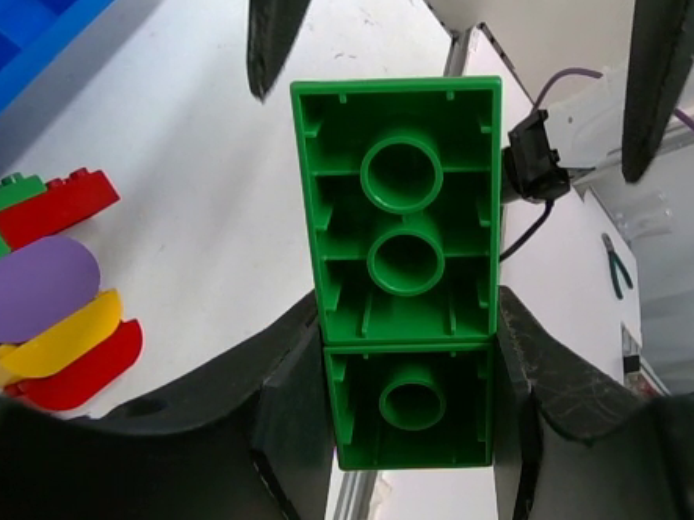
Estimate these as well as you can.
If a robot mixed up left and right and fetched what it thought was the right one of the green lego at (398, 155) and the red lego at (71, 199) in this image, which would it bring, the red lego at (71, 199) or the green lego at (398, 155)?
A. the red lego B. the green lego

A.

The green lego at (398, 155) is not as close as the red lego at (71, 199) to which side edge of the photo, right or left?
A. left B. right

A.

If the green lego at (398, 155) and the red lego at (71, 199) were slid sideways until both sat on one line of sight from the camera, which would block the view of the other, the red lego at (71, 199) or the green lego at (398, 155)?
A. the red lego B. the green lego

B.

